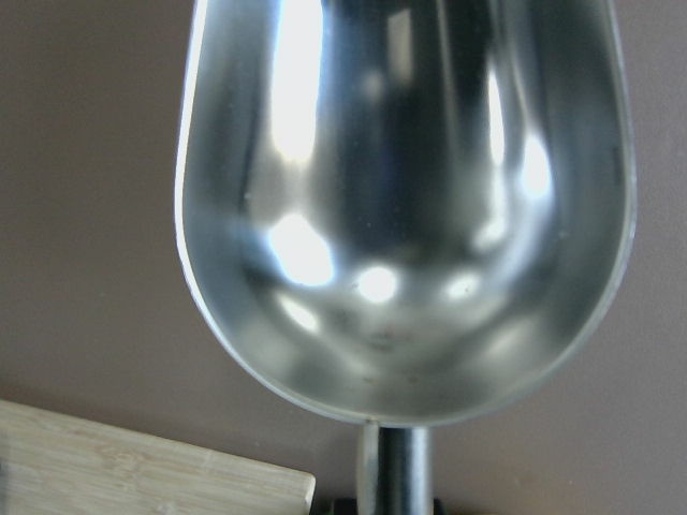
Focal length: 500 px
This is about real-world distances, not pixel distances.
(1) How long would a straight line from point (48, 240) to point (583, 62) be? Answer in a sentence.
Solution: The vector from point (48, 240) to point (583, 62) has a length of 19.4 centimetres.
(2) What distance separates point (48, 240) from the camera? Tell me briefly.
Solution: The distance between the lens and point (48, 240) is 19.6 centimetres.
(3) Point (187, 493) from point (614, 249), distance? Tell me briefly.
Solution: The distance of point (187, 493) from point (614, 249) is about 18.6 centimetres.
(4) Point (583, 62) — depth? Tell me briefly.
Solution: Looking through the camera, point (583, 62) is about 10.8 centimetres away.
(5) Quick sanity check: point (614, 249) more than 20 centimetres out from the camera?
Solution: no
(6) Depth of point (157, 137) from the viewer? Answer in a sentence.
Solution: In this image, the depth of point (157, 137) is roughly 18.0 centimetres.
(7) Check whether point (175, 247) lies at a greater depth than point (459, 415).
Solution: yes
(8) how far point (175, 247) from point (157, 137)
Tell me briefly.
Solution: The estimated distance from point (157, 137) to point (175, 247) is 4.1 centimetres.
